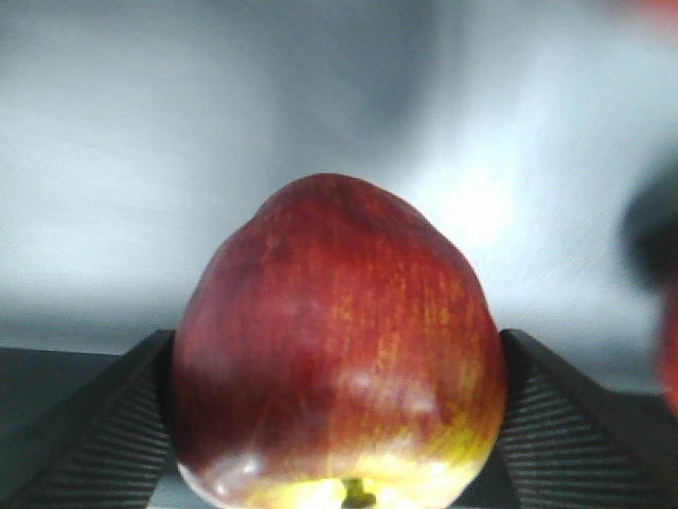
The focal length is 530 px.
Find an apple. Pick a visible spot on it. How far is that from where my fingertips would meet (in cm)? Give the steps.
Where the fingertips would meet: pixel (336, 373), depth ≈ 12.0 cm
Apple: pixel (340, 365), depth ≈ 8.4 cm
Forward = object depth - fingertip depth = 8.4 - 12.0 = -3.6 cm
Right of the fingertips ≈ 0.1 cm
Down from the fingertips ≈ -1.0 cm
Distance = √(forward² + right² + down²) = √((-3.6)² + 0.1² + (-1.0)²) = 3.7 cm
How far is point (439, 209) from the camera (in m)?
0.219
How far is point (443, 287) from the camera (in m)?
0.100
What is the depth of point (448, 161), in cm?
20.3
